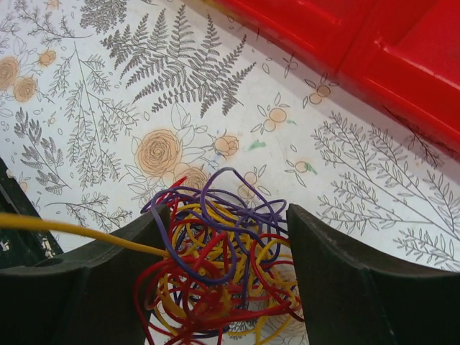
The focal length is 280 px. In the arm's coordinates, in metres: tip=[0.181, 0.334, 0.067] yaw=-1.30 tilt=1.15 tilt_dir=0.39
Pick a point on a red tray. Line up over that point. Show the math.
Red tray: at (392, 50)
Where the gripper would land: (245, 220)
Gap right in the picture: about 0.092 m
Gap up in the picture: about 0.084 m
Picture right, in the arm's axes = (cos(yaw), sin(yaw)) = (cos(-1.30), sin(-1.30)) = (0.267, -0.964)
Picture up, in the arm's axes = (-sin(yaw), cos(yaw)) = (0.964, 0.267)
Move = gap right * picture right + gap up * picture up = 0.092 * (0.267, -0.964) + 0.084 * (0.964, 0.267) = (0.106, -0.066) m
New position = tip + move = (0.181, 0.334) + (0.106, -0.066) = (0.287, 0.268) m
Distance to move = sqrt(0.106^2 + (-0.066)^2) = 0.125 m
Lined up before the move (within 0.02 m)? 0.125 >= 0.02, so no
